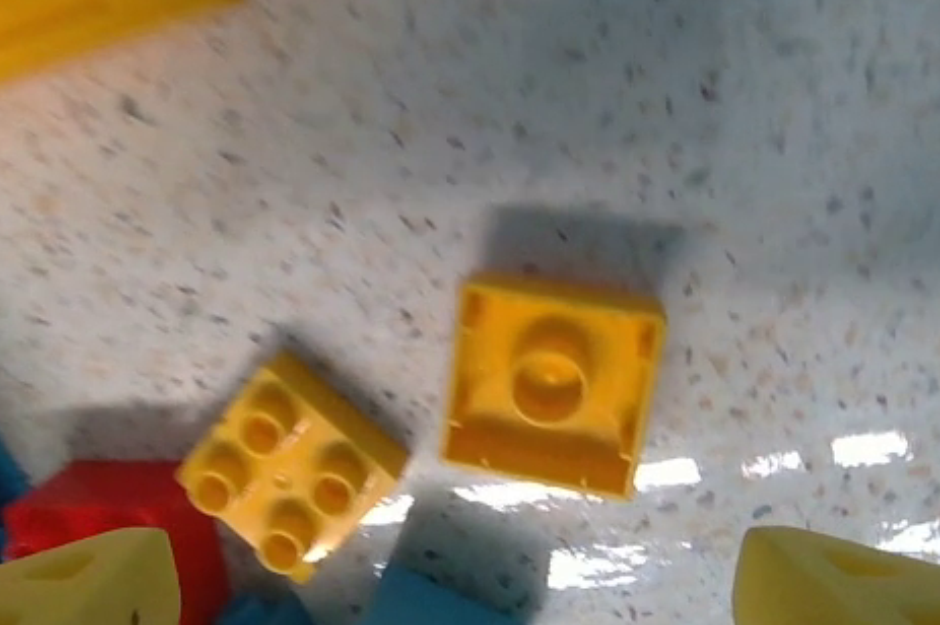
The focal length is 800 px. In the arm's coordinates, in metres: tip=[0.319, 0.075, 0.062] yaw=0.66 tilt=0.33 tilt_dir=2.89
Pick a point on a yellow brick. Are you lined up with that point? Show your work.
Yellow brick: pixel (291, 467)
Where the gripper would land: (501, 435)
Error right in the image ≈ -0.038 m
Error up in the image ≈ -0.010 m
Image right, in the arm's axes = (cos(yaw), sin(yaw)) = (cos(0.66), sin(0.66)) = (0.790, 0.613)
Image up, in the arm's axes = (-sin(yaw), cos(yaw)) = (-0.613, 0.790)
Move = error right * image right + error up * image up = -0.038 * (0.790, 0.613) + (-0.010) * (-0.613, 0.790) = (-0.024, -0.031) m
Goal = tip + move = (0.319, 0.075) + (-0.024, -0.031) = (0.295, 0.044) m
Distance to move = sqrt((-0.024)^2 + (-0.031)^2) = 0.039 m
Lined up (within 0.02 m)? 0.039 >= 0.02, so no
